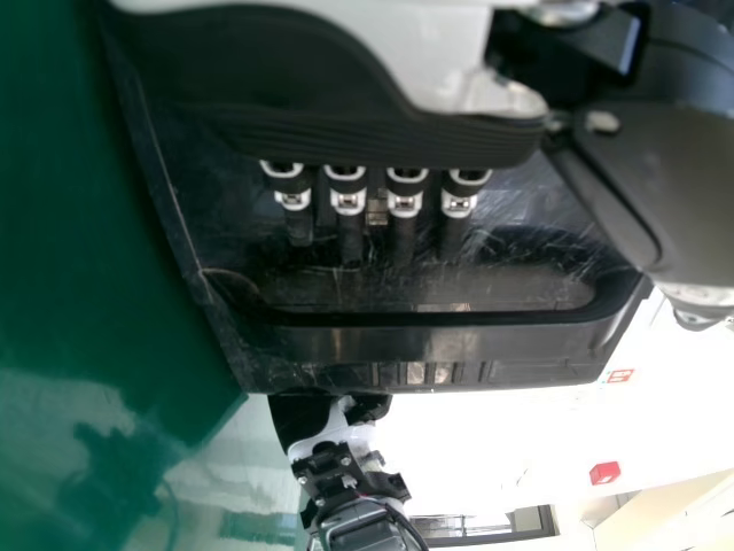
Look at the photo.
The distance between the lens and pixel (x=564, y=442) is 101 centimeters.
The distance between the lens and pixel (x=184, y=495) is 21 centimeters.
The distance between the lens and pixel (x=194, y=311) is 24 centimeters.
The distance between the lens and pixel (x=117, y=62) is 14 centimeters.
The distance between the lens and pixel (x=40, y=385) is 12 centimeters.
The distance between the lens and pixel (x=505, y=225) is 18 centimeters.
